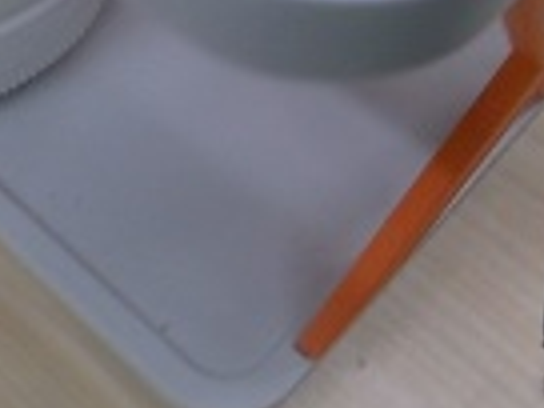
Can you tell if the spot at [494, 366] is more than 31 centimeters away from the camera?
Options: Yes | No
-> No
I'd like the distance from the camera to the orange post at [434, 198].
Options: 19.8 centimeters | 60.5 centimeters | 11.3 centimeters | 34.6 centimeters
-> 19.8 centimeters
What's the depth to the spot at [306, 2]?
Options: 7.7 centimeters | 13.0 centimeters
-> 7.7 centimeters
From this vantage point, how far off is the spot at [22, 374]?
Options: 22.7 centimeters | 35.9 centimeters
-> 22.7 centimeters
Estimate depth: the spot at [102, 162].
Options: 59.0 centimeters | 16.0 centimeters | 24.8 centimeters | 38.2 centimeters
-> 24.8 centimeters
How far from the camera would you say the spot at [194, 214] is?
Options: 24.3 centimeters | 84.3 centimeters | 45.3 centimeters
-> 24.3 centimeters
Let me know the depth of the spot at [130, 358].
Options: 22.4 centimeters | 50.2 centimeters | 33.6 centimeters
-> 22.4 centimeters
